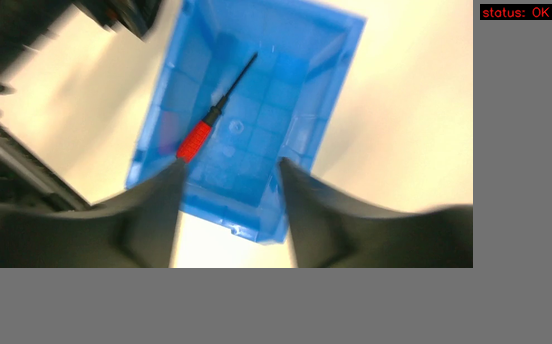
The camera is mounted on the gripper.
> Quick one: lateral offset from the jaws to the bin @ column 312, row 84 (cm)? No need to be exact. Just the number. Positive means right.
+9
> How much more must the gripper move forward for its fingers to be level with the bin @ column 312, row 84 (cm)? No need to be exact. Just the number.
14
